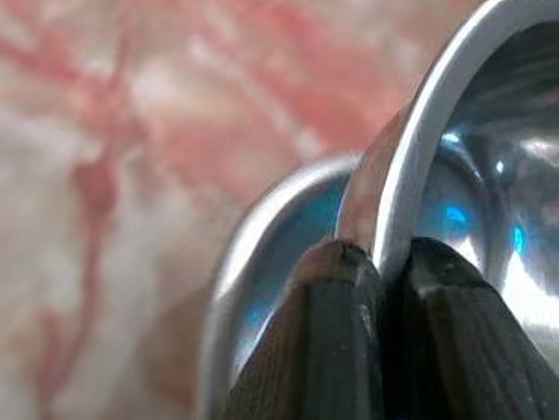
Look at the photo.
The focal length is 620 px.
Operator: Does the gap between the lens and pixel [172, 239] exceed 10 centimetres?
A) Yes B) No
Robot: A)
Operator: Does the gap between the lens and pixel [153, 373] exceed 40 centimetres?
A) Yes B) No
Robot: B)
Operator: Does the gap between the lens and pixel [447, 160] exceed 30 centimetres?
A) No B) Yes
Robot: A)
